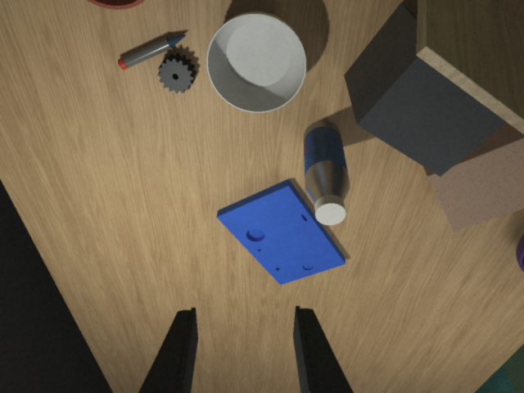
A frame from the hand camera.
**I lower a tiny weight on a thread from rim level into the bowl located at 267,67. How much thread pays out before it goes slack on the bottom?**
33 mm

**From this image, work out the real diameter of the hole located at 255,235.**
30 mm

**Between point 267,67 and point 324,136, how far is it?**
102 mm

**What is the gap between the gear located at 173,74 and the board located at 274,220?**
182 mm

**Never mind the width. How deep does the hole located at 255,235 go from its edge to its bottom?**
9 mm

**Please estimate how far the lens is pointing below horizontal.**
49°

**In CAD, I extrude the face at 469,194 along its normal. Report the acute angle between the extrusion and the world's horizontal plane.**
90°

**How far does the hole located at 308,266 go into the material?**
4 mm

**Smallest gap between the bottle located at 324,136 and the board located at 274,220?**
57 mm

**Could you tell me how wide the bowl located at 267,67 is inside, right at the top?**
101 mm

